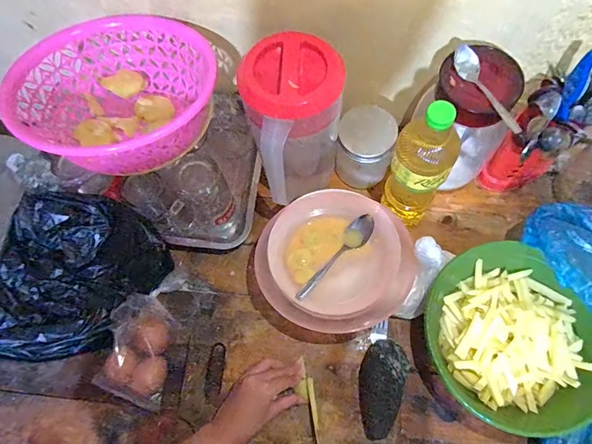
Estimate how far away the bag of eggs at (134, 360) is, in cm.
56.6
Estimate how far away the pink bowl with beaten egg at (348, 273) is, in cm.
58.6
